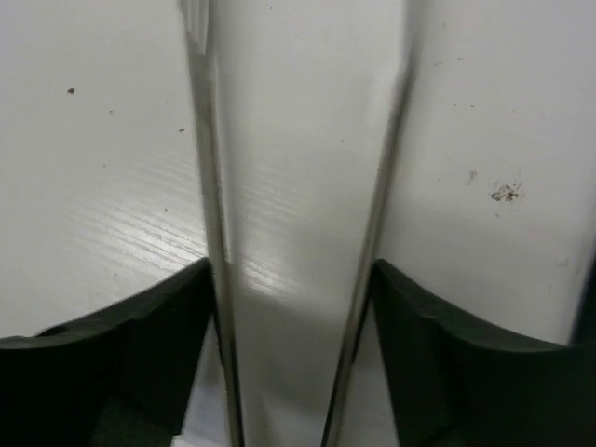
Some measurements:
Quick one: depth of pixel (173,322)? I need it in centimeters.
10.4 centimeters
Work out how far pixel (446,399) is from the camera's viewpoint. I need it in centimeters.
6.9 centimeters
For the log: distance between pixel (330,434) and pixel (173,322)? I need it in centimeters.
8.2 centimeters
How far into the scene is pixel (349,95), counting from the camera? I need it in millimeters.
161 millimeters
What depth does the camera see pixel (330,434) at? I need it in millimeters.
142 millimeters
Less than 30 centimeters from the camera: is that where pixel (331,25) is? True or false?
true
